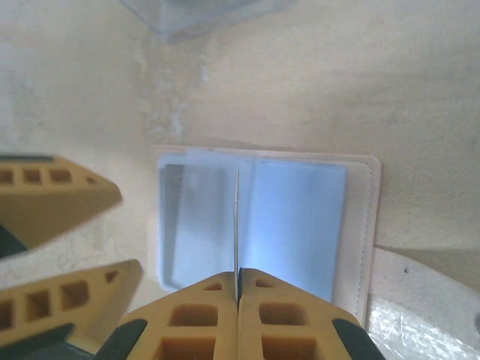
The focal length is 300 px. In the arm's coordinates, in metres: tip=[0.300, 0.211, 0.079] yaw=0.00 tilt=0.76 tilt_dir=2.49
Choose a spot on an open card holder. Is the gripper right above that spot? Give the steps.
Open card holder: pixel (300, 217)
Going straight down, the gripper lands at: (322, 242)
Error right in the image ≈ -0.012 m
Error up in the image ≈ 0.011 m
Image right, in the arm's axes = (cos(yaw), sin(yaw)) = (cos(0.00), sin(0.00)) = (1.000, 0.000)
Image up, in the arm's axes = (-sin(yaw), cos(yaw)) = (0.000, 1.000)
Move = error right · image right + error up · image up = -0.012 · (1.000, 0.000) + 0.011 · (0.000, 1.000) = (-0.012, 0.011) m
Goal = tip + move = (0.300, 0.211) + (-0.012, 0.011) = (0.288, 0.222) m
Length of the move = √((-0.012)² + 0.011²) = 0.016 m
Lined up (within 0.02 m)? 0.016 < 0.02, so yes
